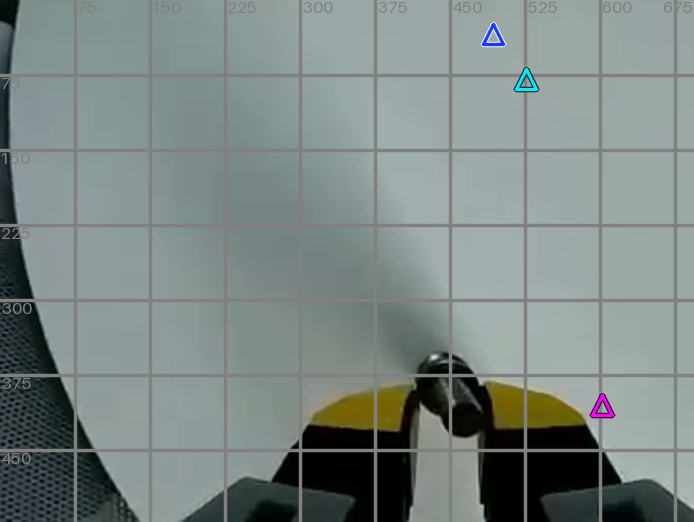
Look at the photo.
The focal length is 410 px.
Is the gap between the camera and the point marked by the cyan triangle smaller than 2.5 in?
No
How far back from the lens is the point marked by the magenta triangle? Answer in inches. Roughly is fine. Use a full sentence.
Seen from the camera, the point marked by the magenta triangle lies at a depth of 5 in.
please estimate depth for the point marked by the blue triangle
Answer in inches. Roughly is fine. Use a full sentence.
From where the picture was taken, the point marked by the blue triangle is about 6 in away.
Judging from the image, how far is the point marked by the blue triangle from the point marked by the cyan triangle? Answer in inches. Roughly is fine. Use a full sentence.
The point marked by the cyan triangle lies at a distance from the point marked by the blue triangle of about 1 in.
